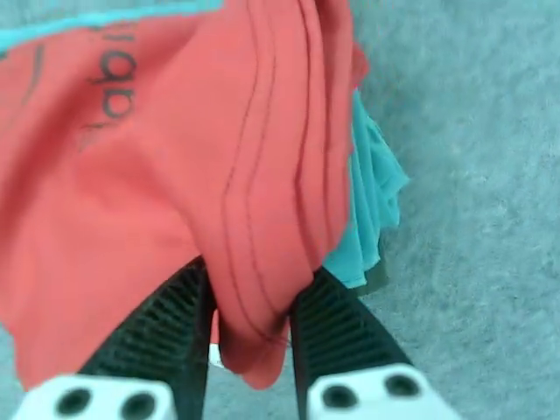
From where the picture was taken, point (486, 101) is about 8.5 inches away.
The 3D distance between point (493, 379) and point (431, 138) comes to 5.9 inches.
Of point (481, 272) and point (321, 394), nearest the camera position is point (321, 394).
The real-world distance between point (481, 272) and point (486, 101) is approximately 3.8 inches.
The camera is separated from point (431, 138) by 8.5 inches.
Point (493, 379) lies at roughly 9.5 inches from the camera.
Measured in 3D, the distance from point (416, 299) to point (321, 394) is 6.8 inches.
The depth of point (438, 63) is 8.3 inches.
